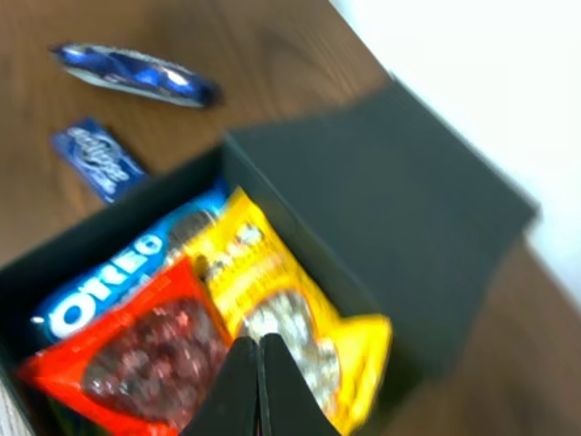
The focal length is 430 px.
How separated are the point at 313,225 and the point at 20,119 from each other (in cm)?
26.9

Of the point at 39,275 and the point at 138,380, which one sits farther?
the point at 39,275

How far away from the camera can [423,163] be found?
417mm

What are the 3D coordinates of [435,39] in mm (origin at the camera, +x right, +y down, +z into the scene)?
(141, -175, 428)

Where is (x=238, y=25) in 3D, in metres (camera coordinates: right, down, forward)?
(-0.055, -0.204, 0.443)

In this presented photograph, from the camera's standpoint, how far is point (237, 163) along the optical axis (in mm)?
283

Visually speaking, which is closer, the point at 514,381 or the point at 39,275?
the point at 39,275

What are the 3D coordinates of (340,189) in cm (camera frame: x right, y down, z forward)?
(3.7, -2.2, 32.3)

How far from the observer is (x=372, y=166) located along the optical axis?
0.379 meters

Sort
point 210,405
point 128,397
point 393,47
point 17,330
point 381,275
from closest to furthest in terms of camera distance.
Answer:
1. point 210,405
2. point 128,397
3. point 17,330
4. point 381,275
5. point 393,47

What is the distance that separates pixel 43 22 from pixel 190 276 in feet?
1.083

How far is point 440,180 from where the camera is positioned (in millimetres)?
412

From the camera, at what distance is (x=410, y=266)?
315 mm

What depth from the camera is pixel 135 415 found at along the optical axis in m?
0.199

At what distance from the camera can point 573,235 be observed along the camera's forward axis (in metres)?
0.392

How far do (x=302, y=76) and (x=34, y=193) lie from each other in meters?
0.272

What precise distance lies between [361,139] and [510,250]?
164mm

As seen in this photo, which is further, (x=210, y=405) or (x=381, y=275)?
(x=381, y=275)

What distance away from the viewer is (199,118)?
0.382 metres

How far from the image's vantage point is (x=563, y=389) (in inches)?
13.73

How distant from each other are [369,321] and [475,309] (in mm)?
124

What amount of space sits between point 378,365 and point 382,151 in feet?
0.764

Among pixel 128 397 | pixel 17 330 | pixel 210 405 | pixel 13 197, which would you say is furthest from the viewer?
pixel 13 197
